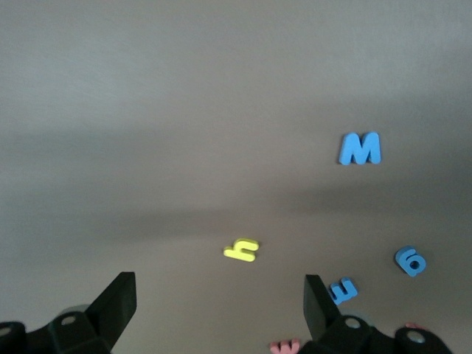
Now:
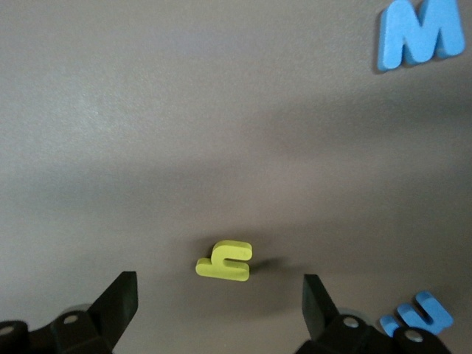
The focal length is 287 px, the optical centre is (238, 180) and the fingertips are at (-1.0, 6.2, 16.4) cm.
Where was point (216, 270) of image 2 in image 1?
[236, 254]
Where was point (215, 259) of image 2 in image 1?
[236, 248]
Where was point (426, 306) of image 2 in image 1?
[345, 284]
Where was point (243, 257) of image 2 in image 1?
[252, 248]
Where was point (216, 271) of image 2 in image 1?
[235, 255]
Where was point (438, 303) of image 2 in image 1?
[351, 283]
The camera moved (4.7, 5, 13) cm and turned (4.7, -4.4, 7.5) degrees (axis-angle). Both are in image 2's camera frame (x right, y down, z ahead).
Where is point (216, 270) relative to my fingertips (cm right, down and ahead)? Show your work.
Same point in image 1: (236, 254)
Lens distortion: small
With the camera's turn undone = (236, 254) rotated by (-4.7, 4.4, -7.5) degrees = (270, 278)
Shift in x = 270 - 216 = 54 px
Pixels from centre = 270 - 238 = 32 px
Depth = (focal length * move right - pixels from centre * move ahead) / shift = (287 * 4.7 - 32 * 13) / 54 = (1348.9 - 416) / 54 = 932.9 / 54 = 17.3 cm
Right of the camera = (x - centre x) * depth / focal length = (216 - 238) * 17.3 / 287 = -1.3 cm
Down from the camera = (y - centre y) * depth / focal length = (270 - 180) * 17.3 / 287 = 5.4 cm
From the fingertips = (right, down, depth) - fingertips = (-1.3, 5.4, 17.3) - (-1.0, 6.2, 16.4) = (-0.3, -0.8, 0.9) cm
Would closing now pinch that exact spot? maybe
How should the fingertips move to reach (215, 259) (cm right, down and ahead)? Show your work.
Same point in image 1: (236, 248)
Lens distortion: small
With the camera's turn undone = (236, 248) rotated by (-4.7, 4.4, -7.5) degrees = (269, 272)
Shift in x = 269 - 215 = 54 px
Pixels from centre = 269 - 238 = 31 px
Depth = (focal length * move right - pixels from centre * move ahead) / shift = (287 * 4.7 - 31 * 13) / 54 = (1348.9 - 403) / 54 = 945.9 / 54 = 17.5 cm
Right of the camera = (x - centre x) * depth / focal length = (215 - 238) * 17.5 / 287 = -1.4 cm
Down from the camera = (y - centre y) * depth / focal length = (259 - 180) * 17.5 / 287 = 4.8 cm
From the fingertips = (right, down, depth) - fingertips = (-1.4, 4.8, 17.5) - (-1.0, 6.2, 16.4) = (-0.4, -1.4, 1.1) cm
Would closing now pinch that exact spot? maybe
